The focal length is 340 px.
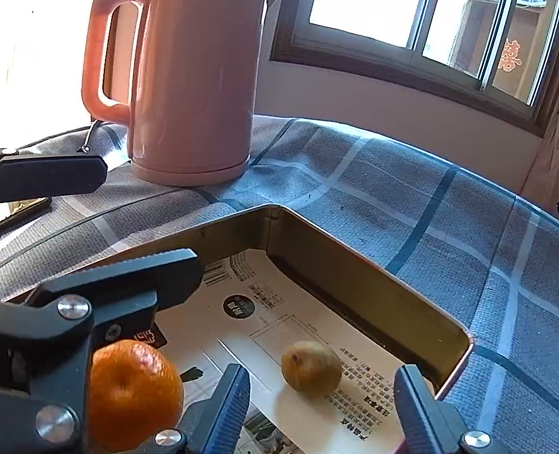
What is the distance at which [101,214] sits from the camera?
253 mm

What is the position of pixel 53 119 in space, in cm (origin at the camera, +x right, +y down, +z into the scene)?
(-70.7, -36.4, 85.8)

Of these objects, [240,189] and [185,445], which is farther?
[240,189]

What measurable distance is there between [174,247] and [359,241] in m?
0.163

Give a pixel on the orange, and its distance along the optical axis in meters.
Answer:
(132, 394), 0.103 meters

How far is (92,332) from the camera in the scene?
2.56 inches

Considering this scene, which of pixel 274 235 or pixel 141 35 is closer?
pixel 274 235

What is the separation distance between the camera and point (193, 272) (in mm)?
99

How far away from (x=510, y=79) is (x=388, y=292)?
6.807ft

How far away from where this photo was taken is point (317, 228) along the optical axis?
0.198 m

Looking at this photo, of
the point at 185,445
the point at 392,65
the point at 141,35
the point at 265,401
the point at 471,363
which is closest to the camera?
the point at 185,445

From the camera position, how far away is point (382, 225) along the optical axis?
298 mm

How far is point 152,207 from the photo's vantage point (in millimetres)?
276

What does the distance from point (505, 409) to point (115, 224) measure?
30.0 cm

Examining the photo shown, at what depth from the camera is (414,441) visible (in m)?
0.078

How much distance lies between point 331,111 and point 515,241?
1.000 metres

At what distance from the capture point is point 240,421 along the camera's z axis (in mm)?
96

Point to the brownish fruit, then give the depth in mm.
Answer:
(312,366), 143 mm

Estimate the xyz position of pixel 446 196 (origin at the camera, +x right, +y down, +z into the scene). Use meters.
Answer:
(0.165, -0.036, 0.313)
